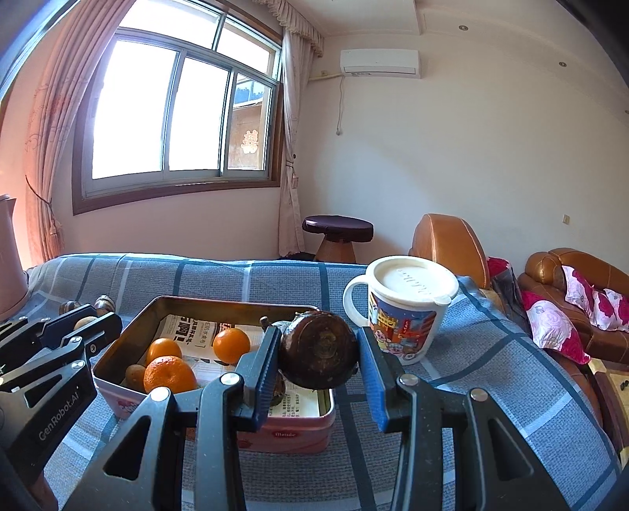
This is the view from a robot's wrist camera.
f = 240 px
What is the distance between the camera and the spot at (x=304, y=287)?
318 millimeters
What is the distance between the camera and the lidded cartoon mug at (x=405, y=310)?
206 millimeters
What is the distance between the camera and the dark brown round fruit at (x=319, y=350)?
106 millimeters
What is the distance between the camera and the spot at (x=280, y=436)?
131 millimeters
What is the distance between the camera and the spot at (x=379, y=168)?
2126 millimeters
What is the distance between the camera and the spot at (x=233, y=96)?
1436 millimeters
